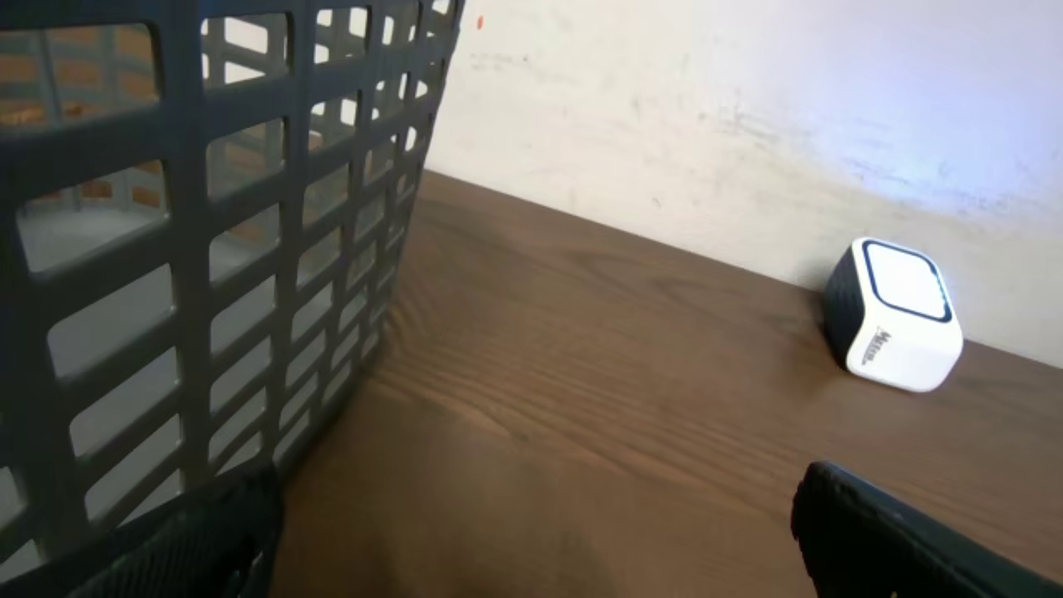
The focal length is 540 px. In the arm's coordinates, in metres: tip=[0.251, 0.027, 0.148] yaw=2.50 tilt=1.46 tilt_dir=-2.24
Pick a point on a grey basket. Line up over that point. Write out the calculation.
Grey basket: at (216, 123)
Where the gripper would land: below the image
Offset right in the image ≈ -0.074 m
Offset up in the image ≈ 0.047 m
Image right, in the arm's axes = (cos(yaw), sin(yaw)) = (cos(2.50), sin(2.50)) = (-0.801, 0.598)
Image up, in the arm's axes = (-sin(yaw), cos(yaw)) = (-0.598, -0.801)
Move = offset right * image right + offset up * image up = -0.074 * (-0.801, 0.598) + 0.047 * (-0.598, -0.801) = (0.031, -0.082) m
New position = tip + move = (0.251, 0.027) + (0.031, -0.082) = (0.282, -0.055) m
Length of the move = sqrt(0.031^2 + (-0.082)^2) = 0.088 m
Already lined up (within 0.02 m)? 0.088 >= 0.02, so no
